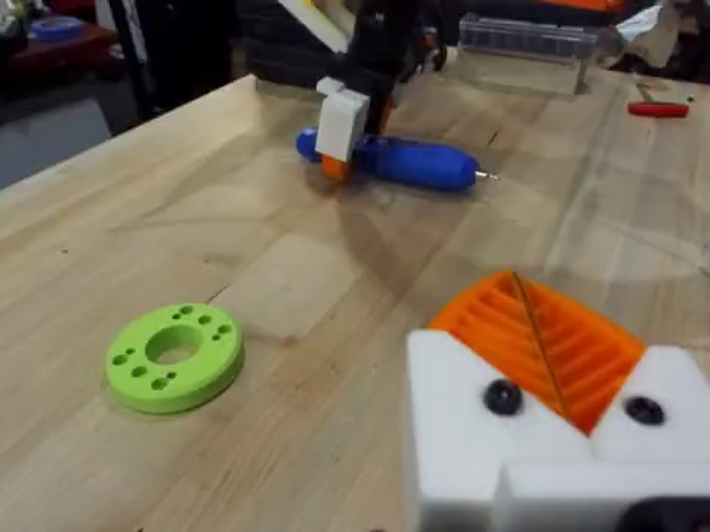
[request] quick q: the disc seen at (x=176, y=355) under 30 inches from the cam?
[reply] Yes.
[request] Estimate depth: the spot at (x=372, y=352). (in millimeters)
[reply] 391 millimeters.
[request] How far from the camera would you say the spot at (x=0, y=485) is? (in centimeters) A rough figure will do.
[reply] That's 32 centimeters.
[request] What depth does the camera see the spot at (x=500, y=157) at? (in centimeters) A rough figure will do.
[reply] I'd estimate 63 centimeters.
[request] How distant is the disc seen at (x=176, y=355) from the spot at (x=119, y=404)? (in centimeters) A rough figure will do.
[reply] My estimate is 5 centimeters.
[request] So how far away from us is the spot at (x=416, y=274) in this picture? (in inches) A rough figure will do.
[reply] 18 inches or so.
